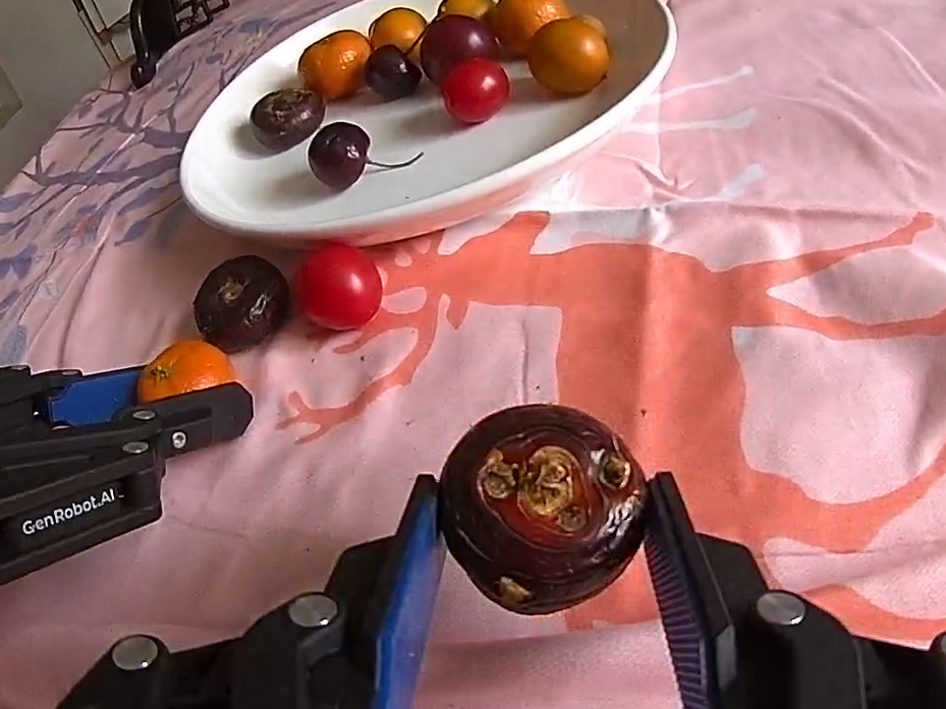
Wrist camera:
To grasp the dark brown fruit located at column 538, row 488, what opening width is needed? approx. 3.8 cm
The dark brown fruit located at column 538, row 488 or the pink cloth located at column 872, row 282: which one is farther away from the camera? the pink cloth
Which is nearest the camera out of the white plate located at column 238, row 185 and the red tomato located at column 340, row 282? the red tomato
